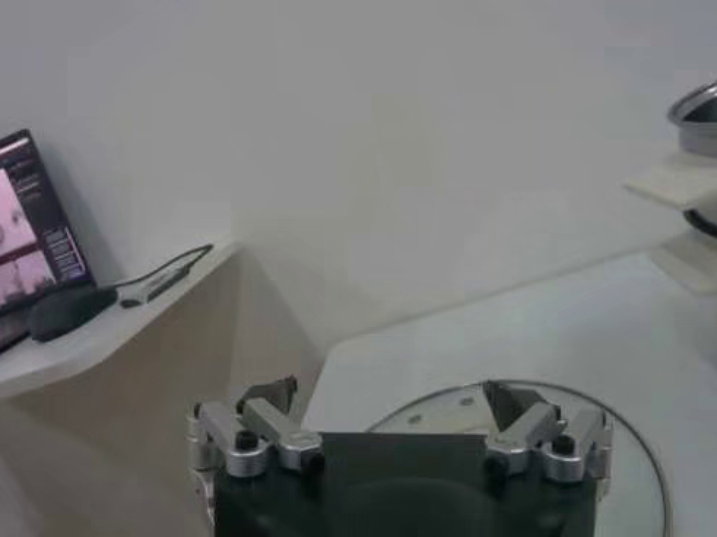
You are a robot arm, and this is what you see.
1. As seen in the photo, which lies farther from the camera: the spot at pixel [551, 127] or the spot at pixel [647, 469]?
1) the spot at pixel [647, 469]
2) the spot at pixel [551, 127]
2)
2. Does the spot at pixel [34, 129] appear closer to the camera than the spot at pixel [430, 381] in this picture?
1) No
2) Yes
1)
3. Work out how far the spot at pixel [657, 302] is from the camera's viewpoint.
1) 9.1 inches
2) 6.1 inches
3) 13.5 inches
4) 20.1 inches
4)
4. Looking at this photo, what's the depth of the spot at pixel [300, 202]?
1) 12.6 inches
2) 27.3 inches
2)
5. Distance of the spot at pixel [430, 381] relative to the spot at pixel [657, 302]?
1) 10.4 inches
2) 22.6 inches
1)
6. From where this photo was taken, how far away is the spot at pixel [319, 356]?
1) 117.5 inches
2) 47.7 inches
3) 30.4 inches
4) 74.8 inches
3)
